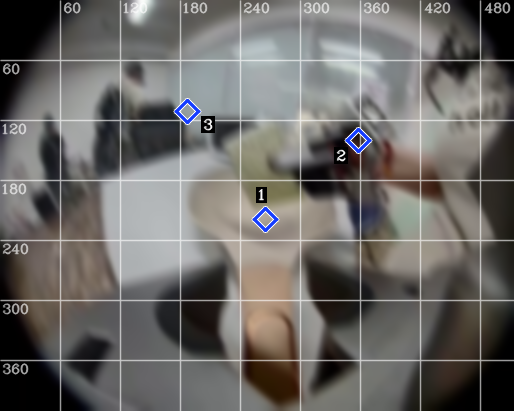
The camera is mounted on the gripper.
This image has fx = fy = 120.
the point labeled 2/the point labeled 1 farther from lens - The point labeled 1.
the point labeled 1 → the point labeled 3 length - 112 in.
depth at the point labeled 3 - 71 in.
